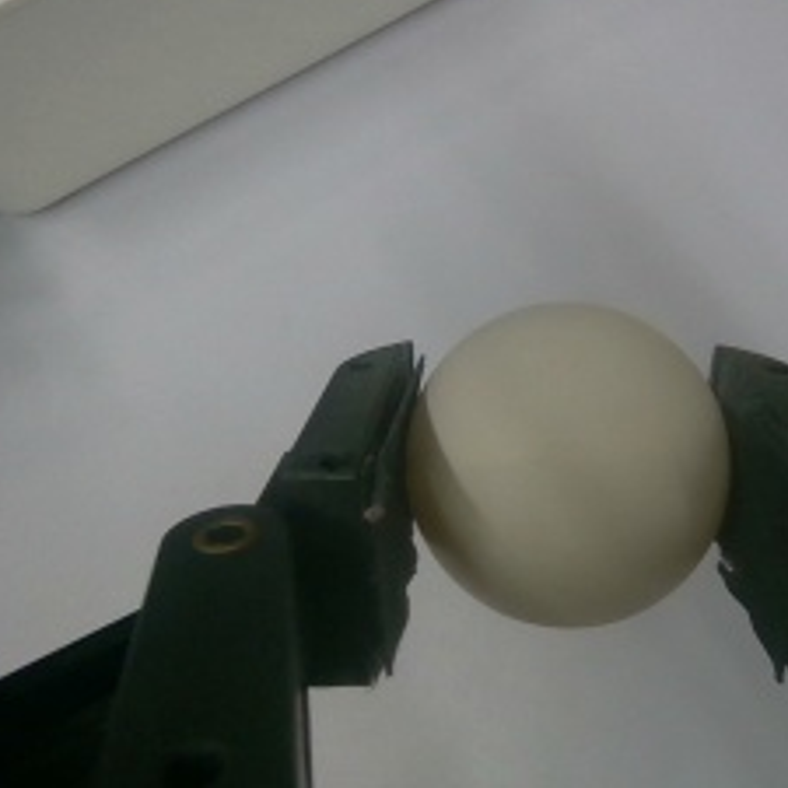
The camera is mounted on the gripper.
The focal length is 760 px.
Input: How far should the jaws open to grab the cream ball located at (569, 464)?
Output: 4 cm
Input: How far does the cream ball located at (569, 464) lie from the point of view of this shot?
1: 17 cm
2: 9 cm
Output: 2
